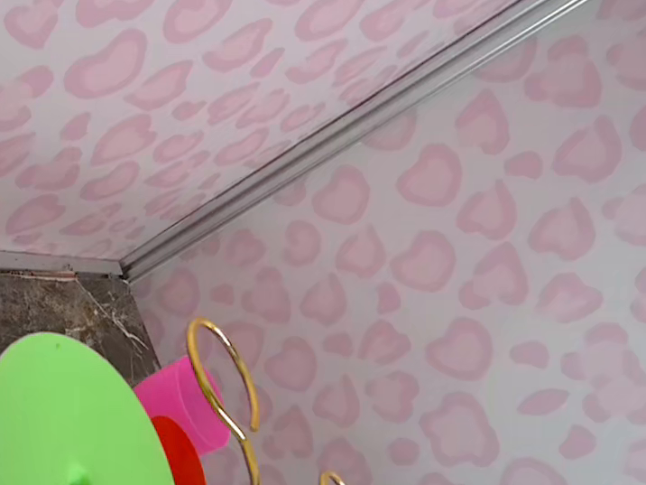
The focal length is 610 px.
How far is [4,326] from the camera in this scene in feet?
1.810

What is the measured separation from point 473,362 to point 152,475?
702 millimetres

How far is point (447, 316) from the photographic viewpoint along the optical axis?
0.840 m

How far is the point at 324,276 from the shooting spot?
2.854 ft

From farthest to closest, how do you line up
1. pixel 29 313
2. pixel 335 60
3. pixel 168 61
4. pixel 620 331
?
pixel 620 331 > pixel 335 60 > pixel 29 313 > pixel 168 61

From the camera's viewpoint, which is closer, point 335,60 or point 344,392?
point 335,60

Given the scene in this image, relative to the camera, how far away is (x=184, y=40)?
0.506 meters

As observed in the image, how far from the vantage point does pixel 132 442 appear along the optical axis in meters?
0.167

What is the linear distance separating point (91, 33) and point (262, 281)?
1.654 ft

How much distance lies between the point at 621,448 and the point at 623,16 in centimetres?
43.6

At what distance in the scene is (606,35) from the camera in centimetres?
82.3

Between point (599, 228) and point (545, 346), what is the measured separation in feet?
0.435

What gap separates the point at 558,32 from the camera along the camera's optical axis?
83.1 cm

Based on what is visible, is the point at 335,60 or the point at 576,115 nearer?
the point at 335,60

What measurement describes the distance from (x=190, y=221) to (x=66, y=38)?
1.559 ft

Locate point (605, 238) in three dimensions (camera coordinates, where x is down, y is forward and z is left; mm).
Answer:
(4, 814, -288)

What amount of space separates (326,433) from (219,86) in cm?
47.5

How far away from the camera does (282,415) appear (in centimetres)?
87.1

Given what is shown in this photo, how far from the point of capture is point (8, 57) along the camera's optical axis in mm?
392

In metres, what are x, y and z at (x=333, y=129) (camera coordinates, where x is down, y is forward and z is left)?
(-0.132, 0.846, -0.002)

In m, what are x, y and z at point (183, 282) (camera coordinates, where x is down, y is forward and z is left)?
(0.055, 0.906, 0.209)

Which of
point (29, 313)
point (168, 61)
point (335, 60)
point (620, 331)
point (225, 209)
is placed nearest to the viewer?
point (168, 61)

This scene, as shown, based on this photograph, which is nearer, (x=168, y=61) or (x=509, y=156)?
(x=168, y=61)
